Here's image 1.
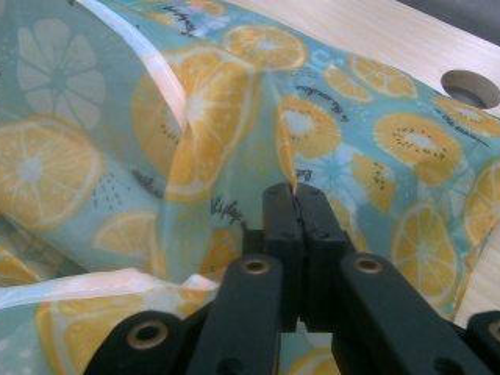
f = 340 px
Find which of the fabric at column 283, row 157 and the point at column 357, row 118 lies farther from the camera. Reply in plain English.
I think the point at column 357, row 118.
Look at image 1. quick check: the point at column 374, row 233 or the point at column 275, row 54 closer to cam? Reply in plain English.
The point at column 374, row 233, I think.
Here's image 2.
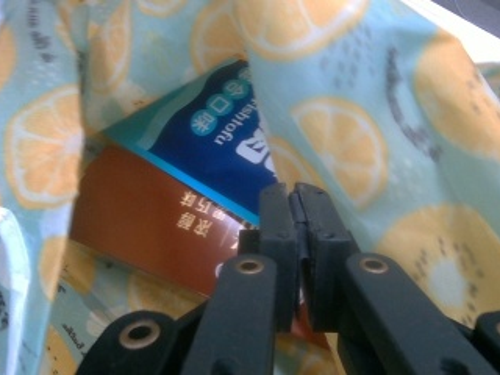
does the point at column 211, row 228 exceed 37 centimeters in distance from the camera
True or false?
false
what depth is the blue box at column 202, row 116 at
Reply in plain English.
Approximately 19.9 centimeters.
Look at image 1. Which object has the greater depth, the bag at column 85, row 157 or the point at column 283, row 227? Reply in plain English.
The farther one is the bag at column 85, row 157.
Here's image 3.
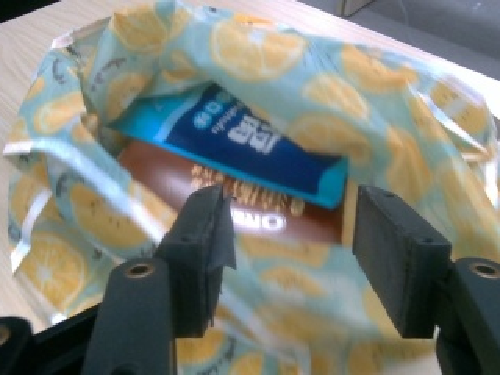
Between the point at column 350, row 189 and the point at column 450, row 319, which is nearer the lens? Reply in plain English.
It's the point at column 450, row 319.
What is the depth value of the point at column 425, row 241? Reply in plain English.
Close to 7.0 centimeters.
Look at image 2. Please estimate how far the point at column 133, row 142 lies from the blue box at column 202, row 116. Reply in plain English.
4.2 centimeters or so.
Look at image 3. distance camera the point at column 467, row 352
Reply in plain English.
That's 6.1 centimeters.
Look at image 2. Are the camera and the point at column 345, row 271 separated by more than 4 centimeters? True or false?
true
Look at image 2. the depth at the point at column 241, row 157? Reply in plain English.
I'd estimate 18.9 centimeters.
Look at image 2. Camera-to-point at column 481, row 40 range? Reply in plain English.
I'd say 31.0 centimeters.
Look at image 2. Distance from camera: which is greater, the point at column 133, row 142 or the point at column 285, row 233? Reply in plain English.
The point at column 133, row 142 is deeper.
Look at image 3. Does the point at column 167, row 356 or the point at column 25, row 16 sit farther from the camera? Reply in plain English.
I'd go with the point at column 25, row 16.
